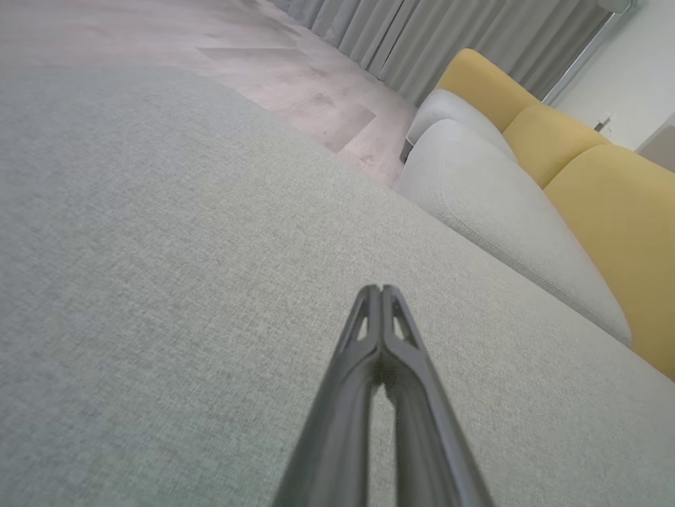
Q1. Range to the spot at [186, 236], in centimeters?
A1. 20.7 cm, roughly.

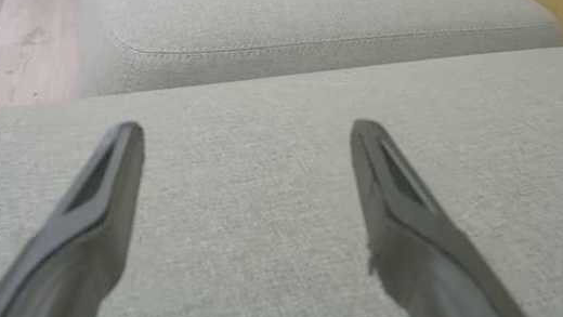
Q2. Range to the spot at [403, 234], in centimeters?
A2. 8.1 cm, roughly.

